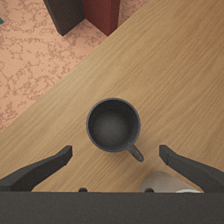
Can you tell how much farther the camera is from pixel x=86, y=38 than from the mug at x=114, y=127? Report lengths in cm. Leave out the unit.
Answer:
89.7
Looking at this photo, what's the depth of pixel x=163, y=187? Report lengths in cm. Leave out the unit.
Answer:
18.4
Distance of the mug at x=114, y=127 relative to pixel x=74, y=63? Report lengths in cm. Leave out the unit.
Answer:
102.3
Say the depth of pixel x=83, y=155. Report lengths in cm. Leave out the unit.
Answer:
24.9
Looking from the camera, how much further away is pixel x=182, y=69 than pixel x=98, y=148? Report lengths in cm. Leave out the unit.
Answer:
4.7
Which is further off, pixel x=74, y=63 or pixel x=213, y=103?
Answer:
pixel x=74, y=63
